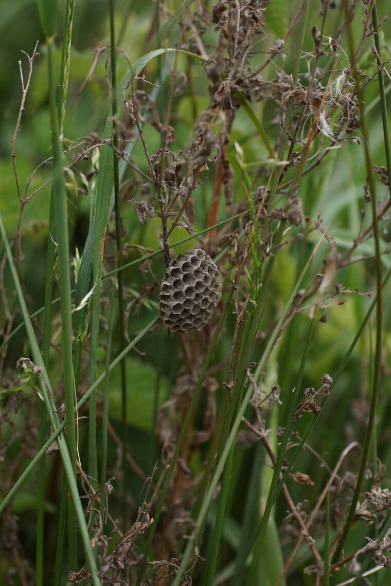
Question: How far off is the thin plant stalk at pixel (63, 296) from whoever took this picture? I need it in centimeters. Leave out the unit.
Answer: 36.3

